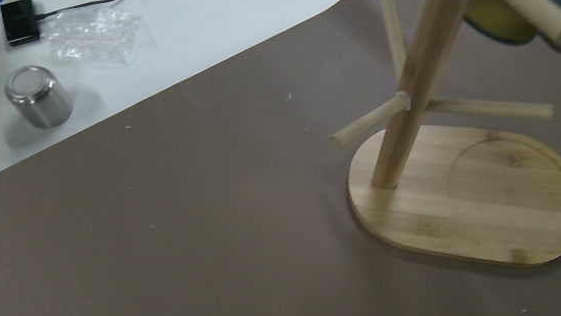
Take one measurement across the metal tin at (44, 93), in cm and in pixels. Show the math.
Physical size ≈ 5.8 cm
Edges: (20, 114), (59, 81)
Size in the image = sqrt((59 - 20)^2 + (114 - 81)^2) = 51 px
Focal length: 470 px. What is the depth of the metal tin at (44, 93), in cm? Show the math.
Depth = focal length * physical size / size in the image = 470 * 5.8 / 51 = 53.5 cm
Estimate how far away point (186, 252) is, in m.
0.411
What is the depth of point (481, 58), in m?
0.514
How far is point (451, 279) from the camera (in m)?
0.411
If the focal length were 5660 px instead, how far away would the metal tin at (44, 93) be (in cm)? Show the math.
Depth = focal length * physical size / size in the image = 5660 * 5.8 / 51 = 643.7 cm
